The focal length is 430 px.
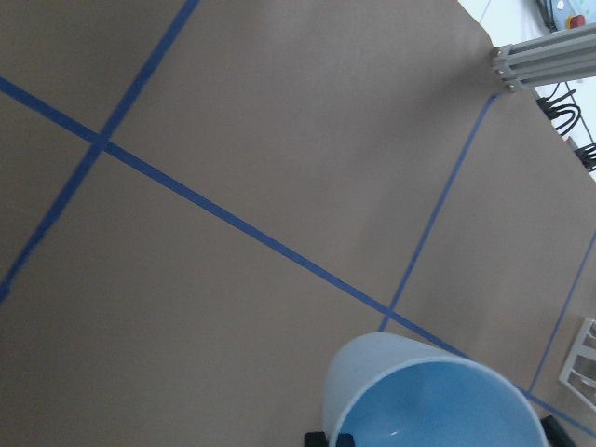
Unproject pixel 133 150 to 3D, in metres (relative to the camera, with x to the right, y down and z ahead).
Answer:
(-0.148, -0.068, 0.390)

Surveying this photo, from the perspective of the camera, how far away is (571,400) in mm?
840

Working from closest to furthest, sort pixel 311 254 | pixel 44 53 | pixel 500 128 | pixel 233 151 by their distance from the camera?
pixel 44 53
pixel 233 151
pixel 311 254
pixel 500 128

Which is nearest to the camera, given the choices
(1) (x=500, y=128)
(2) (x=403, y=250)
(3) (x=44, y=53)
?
(3) (x=44, y=53)

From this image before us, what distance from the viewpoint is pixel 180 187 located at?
0.41m

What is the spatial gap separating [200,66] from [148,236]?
0.551 feet

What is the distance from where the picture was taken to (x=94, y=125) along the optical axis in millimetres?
372

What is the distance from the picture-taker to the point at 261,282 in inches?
18.45

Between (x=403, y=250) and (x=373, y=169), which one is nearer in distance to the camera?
(x=373, y=169)

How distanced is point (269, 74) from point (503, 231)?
1.458ft

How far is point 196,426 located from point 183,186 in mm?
247

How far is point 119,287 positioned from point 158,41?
226mm

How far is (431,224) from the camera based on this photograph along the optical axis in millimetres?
590

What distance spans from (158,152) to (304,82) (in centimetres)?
17.6

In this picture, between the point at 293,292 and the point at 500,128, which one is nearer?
the point at 293,292

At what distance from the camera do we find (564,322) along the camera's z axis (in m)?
0.80

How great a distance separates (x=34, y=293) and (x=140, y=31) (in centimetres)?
24.4

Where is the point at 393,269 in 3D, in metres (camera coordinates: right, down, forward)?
(0.123, 0.057, 0.564)

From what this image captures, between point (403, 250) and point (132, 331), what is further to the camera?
point (403, 250)

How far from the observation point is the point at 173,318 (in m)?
0.42

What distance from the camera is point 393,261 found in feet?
1.84

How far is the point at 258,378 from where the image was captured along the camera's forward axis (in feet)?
1.57

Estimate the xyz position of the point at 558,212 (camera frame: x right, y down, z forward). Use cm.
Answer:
(44.6, -2.3, 74.2)
